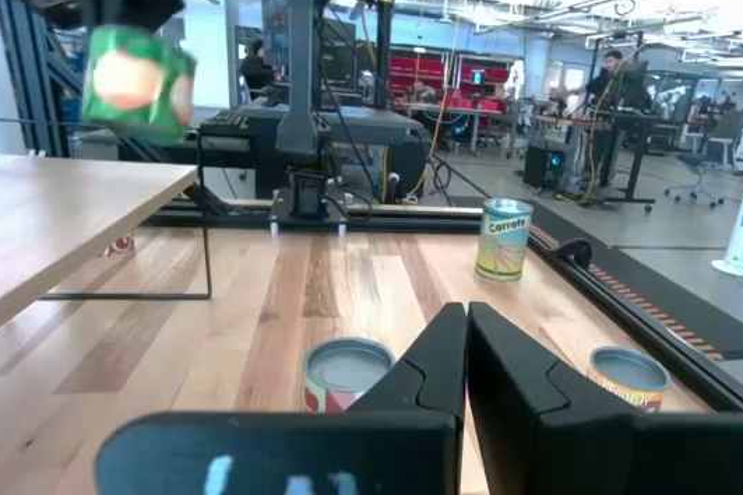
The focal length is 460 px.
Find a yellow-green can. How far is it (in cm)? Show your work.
Pixel: (506, 213)
Edge pixels: (498, 278), (509, 199)
Size in pixels = √((509 - 498)² + (278 - 199)²) = 80 px
Real size ≈ 10.9 cm
Depth = focal length · real size / size in pixels = 460 · 10.9 / 80 = 62.7 cm
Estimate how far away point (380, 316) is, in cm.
49.9
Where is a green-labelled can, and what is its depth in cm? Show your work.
Pixel: (140, 73)
Edge pixels: (133, 133), (147, 32)
Size in pixels = √((147 - 133)² + (133 - 32)²) = 102 px
Real size ≈ 6.9 cm
Depth = focal length · real size / size in pixels = 460 · 6.9 / 102 = 31.1 cm
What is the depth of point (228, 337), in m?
0.433
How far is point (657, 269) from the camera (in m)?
3.397
